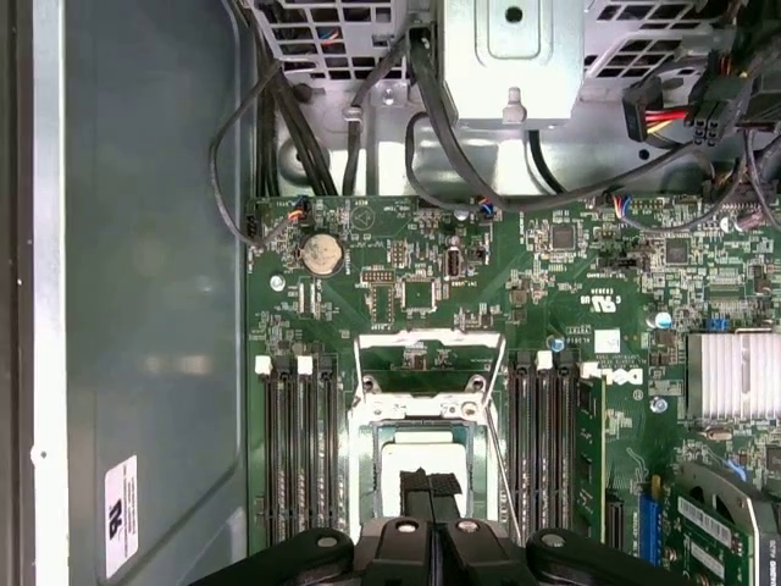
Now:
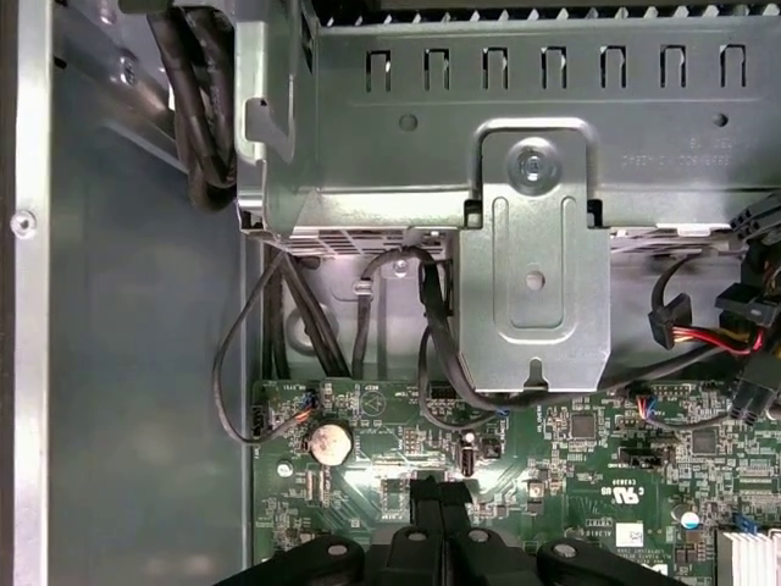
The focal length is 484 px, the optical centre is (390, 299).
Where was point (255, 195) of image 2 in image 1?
out of view
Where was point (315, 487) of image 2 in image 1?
[307, 300]
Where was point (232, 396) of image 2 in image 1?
[227, 197]
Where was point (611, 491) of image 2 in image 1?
[590, 300]
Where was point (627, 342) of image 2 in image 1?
[605, 167]
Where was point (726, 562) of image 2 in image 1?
[696, 364]
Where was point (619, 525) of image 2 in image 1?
[597, 332]
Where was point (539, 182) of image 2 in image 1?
out of view
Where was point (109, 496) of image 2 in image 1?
[114, 164]
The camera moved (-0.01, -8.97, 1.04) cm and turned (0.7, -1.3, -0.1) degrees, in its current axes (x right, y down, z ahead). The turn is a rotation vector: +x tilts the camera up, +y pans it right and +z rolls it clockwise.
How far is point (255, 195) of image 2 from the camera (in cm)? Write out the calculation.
Same point in image 1: out of view, so can't triangulate
Depth by eye ~ 10.2 cm
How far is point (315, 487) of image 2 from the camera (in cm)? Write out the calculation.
Same point in image 1: (307, 300)
Lens distortion: small
With the camera's turn undone = (307, 300) rotated by (-0.7, 1.3, 0.1) degrees = (318, 306)
Disparity in y = 306 - 487 = -181 px
Pixels from centre = 306 - 299 = 7 px
Depth = (focal length * move down - pixels from centre * move ahead) / disparity = (484 * (-8.97) - 7 * 1.04) / (-181) = (-4341.48 - 7.28) / (-181) = -4348.76 / (-181) = 24.0 cm
